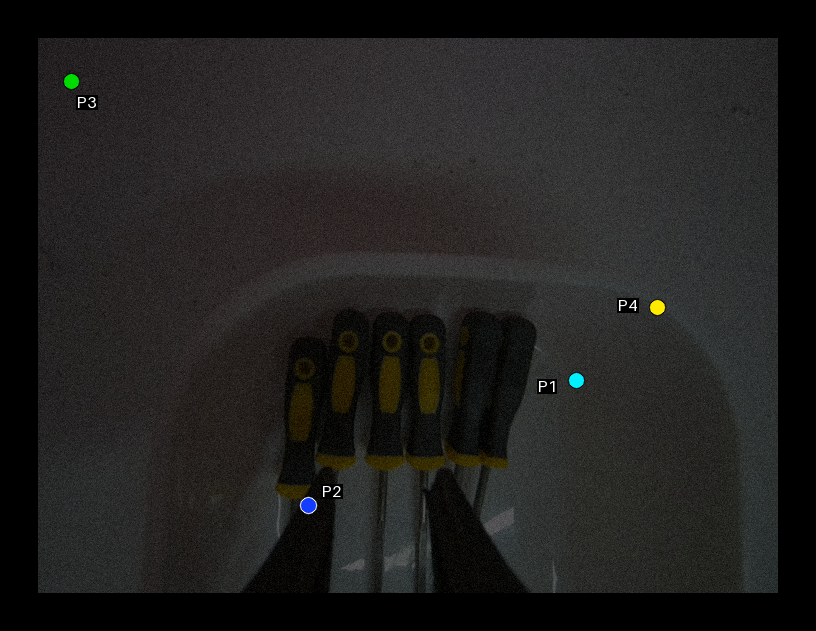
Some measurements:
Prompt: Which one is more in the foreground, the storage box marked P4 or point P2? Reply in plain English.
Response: Going with point P2.

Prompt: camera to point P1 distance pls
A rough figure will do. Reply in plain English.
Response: Roughly 154 mm.

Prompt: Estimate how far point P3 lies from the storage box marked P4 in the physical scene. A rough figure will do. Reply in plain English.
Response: Just about 247 mm.

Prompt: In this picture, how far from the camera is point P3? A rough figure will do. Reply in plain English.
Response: It's roughly 126 mm from the lens.

